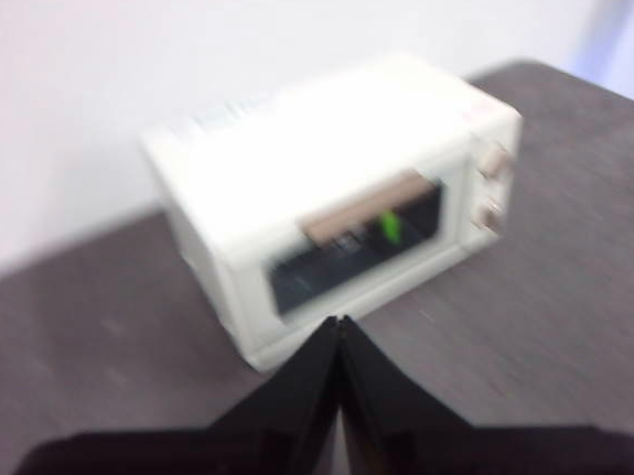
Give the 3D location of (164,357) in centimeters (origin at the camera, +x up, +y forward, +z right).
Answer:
(-14.0, 59.4, -17.7)

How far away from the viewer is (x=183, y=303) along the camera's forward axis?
0.654 meters

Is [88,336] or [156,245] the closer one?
[88,336]

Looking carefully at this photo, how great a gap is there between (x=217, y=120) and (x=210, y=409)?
0.318 m

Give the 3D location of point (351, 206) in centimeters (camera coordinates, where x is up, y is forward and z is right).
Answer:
(2.9, 46.4, 3.2)

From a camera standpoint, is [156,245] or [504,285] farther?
[156,245]

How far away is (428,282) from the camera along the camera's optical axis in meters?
0.638

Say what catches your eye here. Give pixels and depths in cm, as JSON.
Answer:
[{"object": "oven", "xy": [341, 198], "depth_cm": 46.3}]

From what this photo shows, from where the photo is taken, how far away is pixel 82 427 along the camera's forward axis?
21.23 inches

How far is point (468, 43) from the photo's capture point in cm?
99.3

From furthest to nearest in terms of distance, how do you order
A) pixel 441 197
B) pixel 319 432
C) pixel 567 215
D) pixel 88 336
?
pixel 567 215, pixel 88 336, pixel 441 197, pixel 319 432

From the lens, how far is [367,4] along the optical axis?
2.693 ft

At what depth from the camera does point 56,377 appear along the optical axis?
23.19 inches

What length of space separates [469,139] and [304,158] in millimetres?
172

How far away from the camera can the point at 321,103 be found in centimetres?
58.6

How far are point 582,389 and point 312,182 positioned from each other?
0.349 metres

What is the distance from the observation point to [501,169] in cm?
55.1

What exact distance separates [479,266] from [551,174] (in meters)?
0.245
